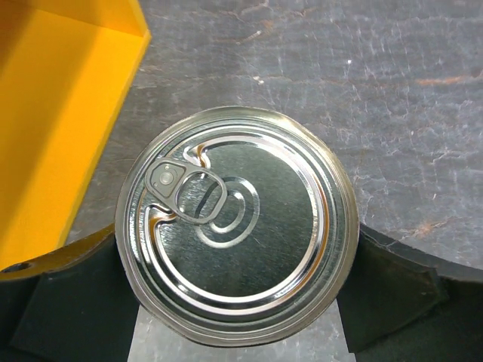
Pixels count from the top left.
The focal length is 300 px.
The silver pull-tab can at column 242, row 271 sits 9.7 cm from the camera.
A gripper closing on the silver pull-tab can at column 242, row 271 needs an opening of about 8.3 cm.
